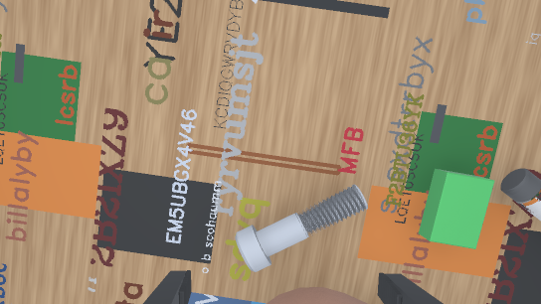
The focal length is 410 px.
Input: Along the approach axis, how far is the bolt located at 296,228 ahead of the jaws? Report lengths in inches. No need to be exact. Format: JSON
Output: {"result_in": 2}
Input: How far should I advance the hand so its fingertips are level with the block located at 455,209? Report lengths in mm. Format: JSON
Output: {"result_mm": 61}
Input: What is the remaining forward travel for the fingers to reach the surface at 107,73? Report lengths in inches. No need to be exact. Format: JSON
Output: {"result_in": 3}
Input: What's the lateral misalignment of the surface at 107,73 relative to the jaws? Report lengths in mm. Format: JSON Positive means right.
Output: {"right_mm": -94}
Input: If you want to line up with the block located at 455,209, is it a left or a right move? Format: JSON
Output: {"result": "right"}
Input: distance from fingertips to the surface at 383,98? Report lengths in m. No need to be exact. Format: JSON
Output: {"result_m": 0.12}
